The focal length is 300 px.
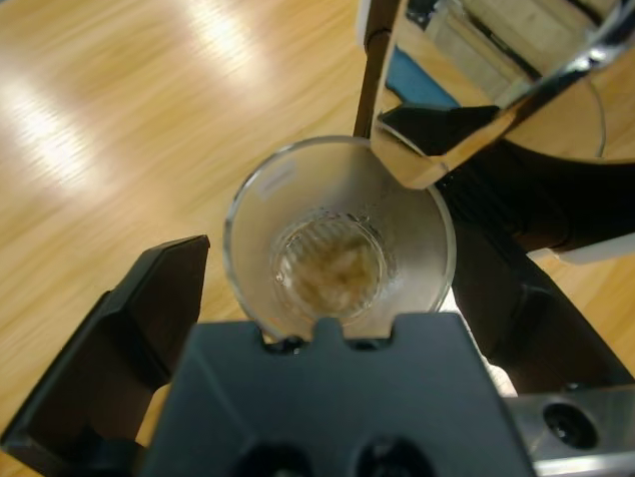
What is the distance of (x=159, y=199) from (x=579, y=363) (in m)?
0.228

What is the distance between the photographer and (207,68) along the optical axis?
237 mm

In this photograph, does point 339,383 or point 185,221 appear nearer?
point 339,383

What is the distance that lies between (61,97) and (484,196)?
0.294 m

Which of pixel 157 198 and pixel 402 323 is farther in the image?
pixel 157 198

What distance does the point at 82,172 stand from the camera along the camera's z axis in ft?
0.700

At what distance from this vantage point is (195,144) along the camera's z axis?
221 millimetres

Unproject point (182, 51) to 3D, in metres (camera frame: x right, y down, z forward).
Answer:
(-0.104, -0.144, 0.241)

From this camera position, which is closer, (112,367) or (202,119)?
(112,367)

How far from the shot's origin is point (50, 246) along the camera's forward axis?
0.200m

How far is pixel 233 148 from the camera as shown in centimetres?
22.0

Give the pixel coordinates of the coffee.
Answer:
(328, 266)

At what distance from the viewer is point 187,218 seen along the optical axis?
0.206 m

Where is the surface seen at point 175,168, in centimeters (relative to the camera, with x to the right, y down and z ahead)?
(-10.0, -4.9, 21.5)

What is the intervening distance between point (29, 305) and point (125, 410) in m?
0.180

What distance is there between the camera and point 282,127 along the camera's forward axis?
0.225m

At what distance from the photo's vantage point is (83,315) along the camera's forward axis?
7.40 inches

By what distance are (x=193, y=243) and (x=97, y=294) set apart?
0.430ft

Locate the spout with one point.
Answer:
(438, 137)

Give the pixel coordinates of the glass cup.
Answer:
(338, 243)
